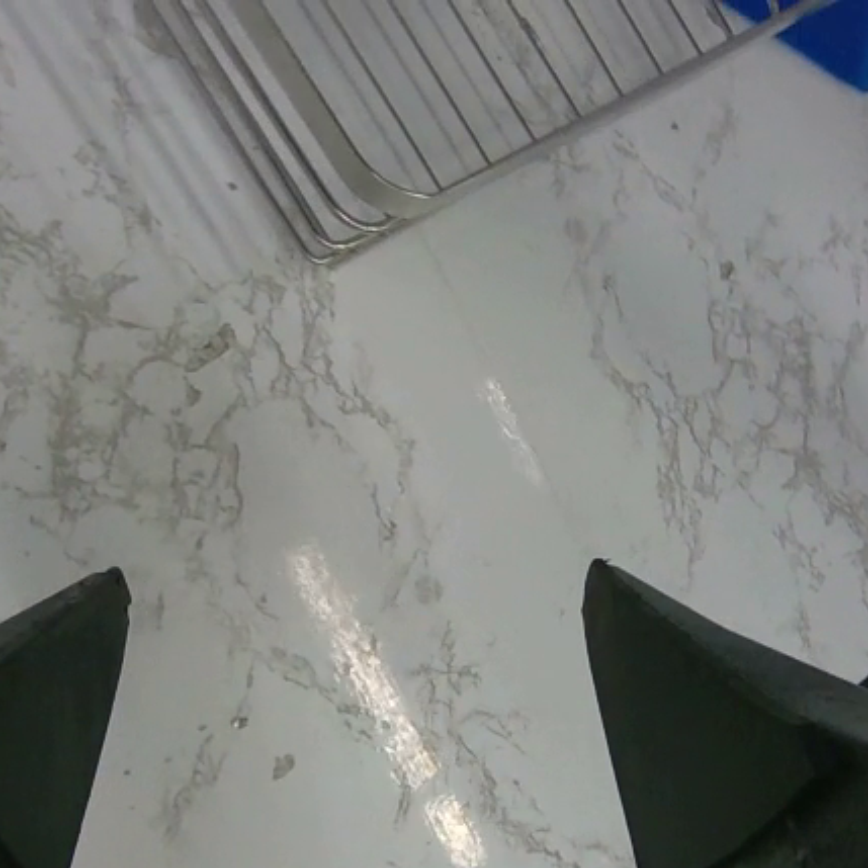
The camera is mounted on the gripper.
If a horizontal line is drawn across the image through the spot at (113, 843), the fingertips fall above it.
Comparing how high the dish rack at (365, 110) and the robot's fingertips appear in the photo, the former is higher.
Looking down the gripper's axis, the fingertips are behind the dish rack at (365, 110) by 11.0 inches.
